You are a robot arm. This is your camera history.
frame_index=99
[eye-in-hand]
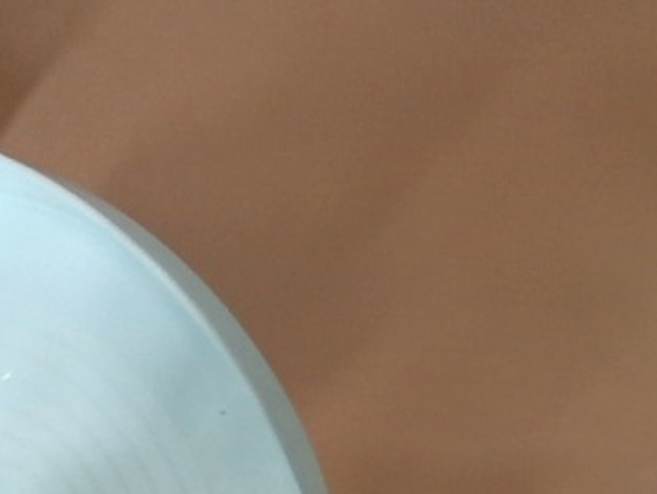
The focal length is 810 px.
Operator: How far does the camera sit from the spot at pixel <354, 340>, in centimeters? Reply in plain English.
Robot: From where the picture was taken, the spot at pixel <354, 340> is about 60.4 centimeters away.
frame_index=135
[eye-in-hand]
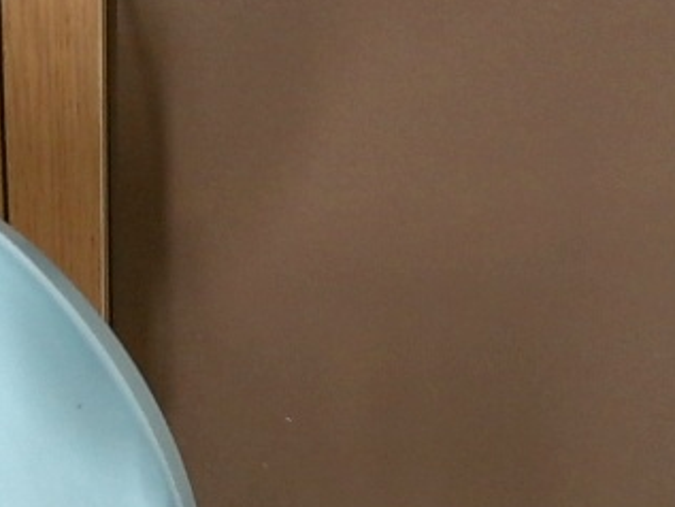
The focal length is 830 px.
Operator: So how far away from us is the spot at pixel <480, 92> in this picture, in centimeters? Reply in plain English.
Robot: The scene depth at the spot at pixel <480, 92> is 34.8 centimeters.
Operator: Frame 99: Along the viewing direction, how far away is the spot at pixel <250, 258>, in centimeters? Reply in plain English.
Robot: Measured from the camera, the spot at pixel <250, 258> is 57.7 centimeters away.
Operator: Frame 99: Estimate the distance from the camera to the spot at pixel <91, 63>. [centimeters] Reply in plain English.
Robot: The scene depth at the spot at pixel <91, 63> is 52.2 centimeters.
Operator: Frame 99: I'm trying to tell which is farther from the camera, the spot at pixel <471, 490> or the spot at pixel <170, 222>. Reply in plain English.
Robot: Depth comparison of the spot at pixel <471, 490> and the spot at pixel <170, 222>: the farther is the spot at pixel <471, 490>.
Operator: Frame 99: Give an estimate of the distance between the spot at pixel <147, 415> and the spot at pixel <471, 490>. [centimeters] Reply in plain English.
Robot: From the spot at pixel <147, 415> to the spot at pixel <471, 490> it is 54.6 centimeters.
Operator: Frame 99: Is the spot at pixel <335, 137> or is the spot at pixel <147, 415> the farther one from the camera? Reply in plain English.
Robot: Depth comparison of the spot at pixel <335, 137> and the spot at pixel <147, 415>: the farther is the spot at pixel <335, 137>.
